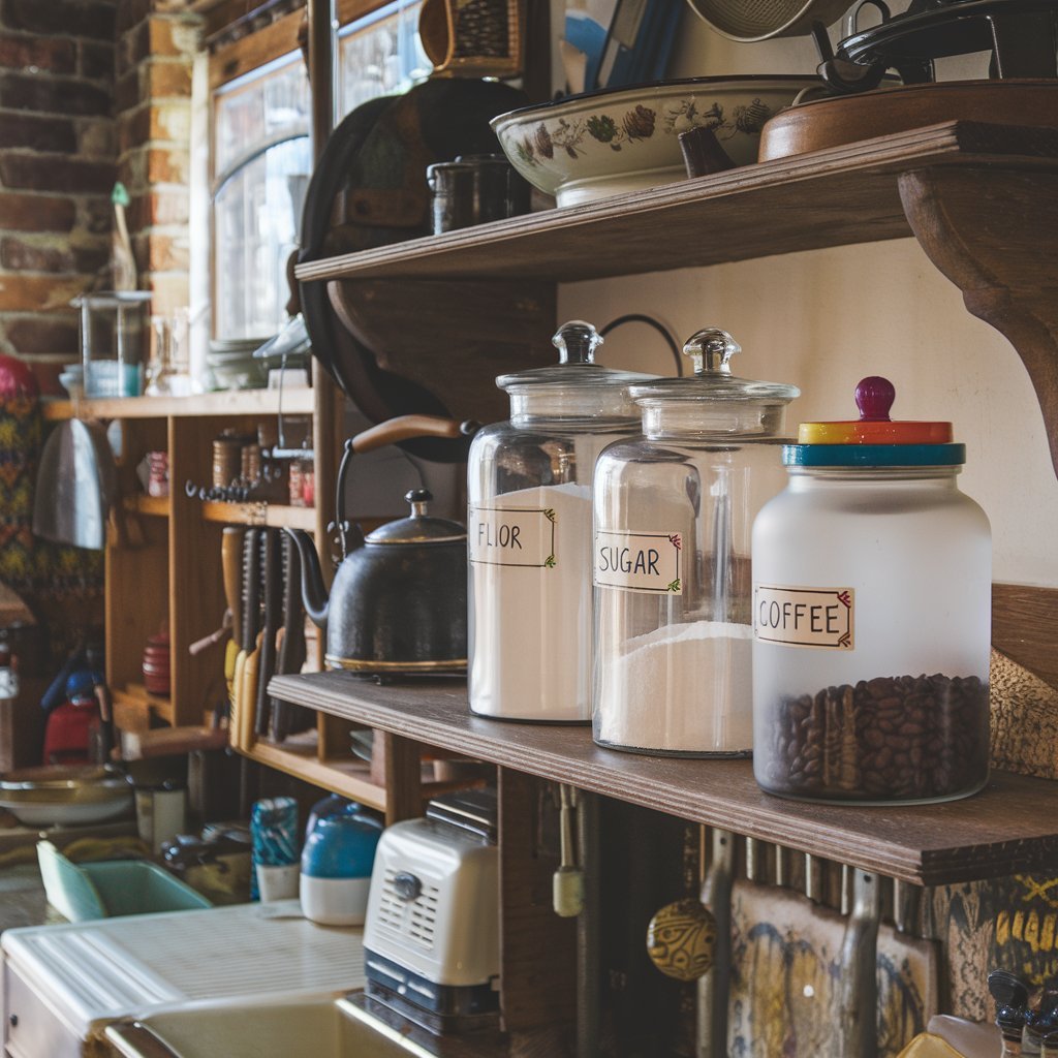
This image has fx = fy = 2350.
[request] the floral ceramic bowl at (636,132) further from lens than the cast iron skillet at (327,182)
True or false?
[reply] False
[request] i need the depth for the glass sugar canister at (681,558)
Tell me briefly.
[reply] Looks like 1.67 m.
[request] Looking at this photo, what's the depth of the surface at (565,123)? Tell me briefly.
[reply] Maybe 1.81 m.
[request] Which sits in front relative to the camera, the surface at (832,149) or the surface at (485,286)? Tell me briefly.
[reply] The surface at (832,149) is nearer.
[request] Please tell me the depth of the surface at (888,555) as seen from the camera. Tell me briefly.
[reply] Its depth is about 1.51 m.
